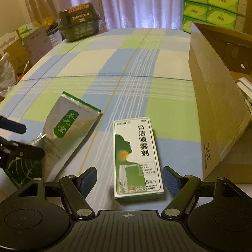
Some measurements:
<question>Has the open cardboard box near (220, 106) got more than 9 centimetres of space between it and the camera?</question>
<answer>yep</answer>
<question>Estimate depth: the dark green food container near (79, 24). [centimeters] No need to be exact. Write numbers in words.</question>
<answer>fifty-four centimetres</answer>
<question>For this image, determine the depth of the plastic bag near (3, 76). [centimeters] No need to be exact. Write numbers in words.</question>
<answer>eighty-five centimetres</answer>
<question>is the point at (47, 33) further away than 70 centimetres from cam</question>
<answer>yep</answer>
<question>What's the camera's distance to the green-and-white spray box near (137, 156)? [centimeters] No need to be exact. Write numbers in words.</question>
<answer>eighteen centimetres</answer>
